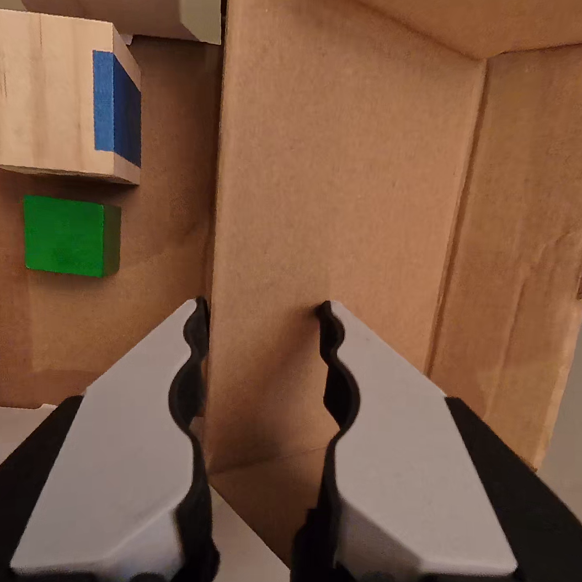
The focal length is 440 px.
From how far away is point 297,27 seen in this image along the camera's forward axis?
12.8 centimetres

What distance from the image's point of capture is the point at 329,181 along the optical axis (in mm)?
145

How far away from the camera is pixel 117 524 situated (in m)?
0.061

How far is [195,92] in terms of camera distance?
0.167 meters

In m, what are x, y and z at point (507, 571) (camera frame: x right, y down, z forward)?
(0.030, 0.039, 0.059)

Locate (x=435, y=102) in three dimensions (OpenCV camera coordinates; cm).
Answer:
(4.9, -6.3, 16.7)

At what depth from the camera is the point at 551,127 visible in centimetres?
16.6

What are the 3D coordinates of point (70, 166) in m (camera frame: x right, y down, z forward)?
(-0.064, -0.034, 0.128)

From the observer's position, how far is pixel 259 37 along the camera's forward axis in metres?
0.122

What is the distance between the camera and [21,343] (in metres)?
0.169

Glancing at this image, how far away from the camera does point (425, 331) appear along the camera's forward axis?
189 millimetres

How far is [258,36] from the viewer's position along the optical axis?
12.2 cm
